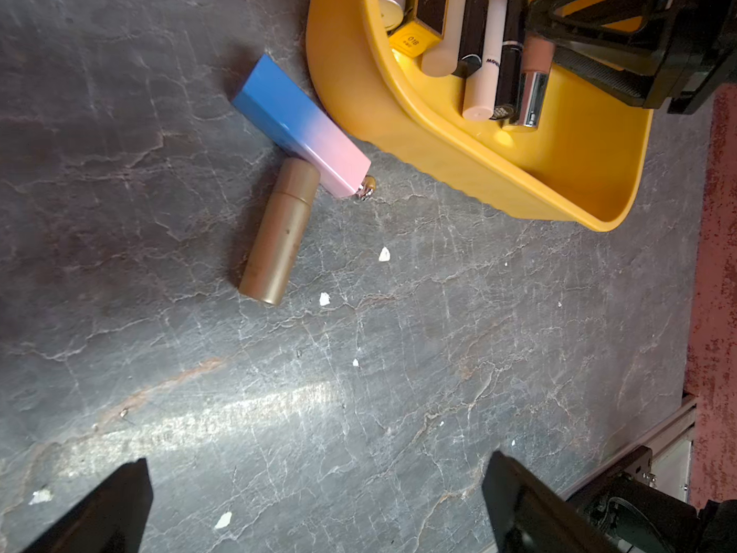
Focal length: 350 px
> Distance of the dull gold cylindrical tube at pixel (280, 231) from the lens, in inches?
6.2 in.
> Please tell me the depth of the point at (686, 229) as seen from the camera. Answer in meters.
0.567 m.
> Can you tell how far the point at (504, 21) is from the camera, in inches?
9.7 in.
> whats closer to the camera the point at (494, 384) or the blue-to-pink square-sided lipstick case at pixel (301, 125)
The blue-to-pink square-sided lipstick case at pixel (301, 125).
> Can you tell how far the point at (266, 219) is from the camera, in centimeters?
15.9 cm.
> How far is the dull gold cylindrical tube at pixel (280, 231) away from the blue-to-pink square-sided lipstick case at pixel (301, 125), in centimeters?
4.6 cm.
